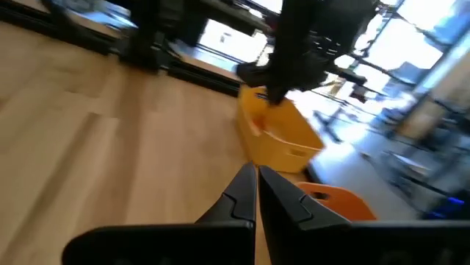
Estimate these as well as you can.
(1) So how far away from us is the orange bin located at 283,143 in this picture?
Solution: 411 mm
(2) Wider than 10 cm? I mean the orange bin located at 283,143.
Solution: yes
